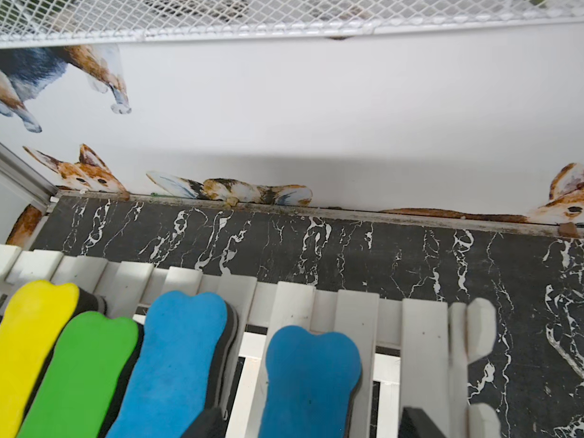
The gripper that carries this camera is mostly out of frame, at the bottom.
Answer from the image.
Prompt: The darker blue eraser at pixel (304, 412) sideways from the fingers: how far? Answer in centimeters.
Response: Best guess: 0.8 centimeters left.

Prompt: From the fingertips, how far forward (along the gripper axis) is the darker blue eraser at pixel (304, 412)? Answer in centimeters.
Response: 1.9 centimeters from the fingertips.

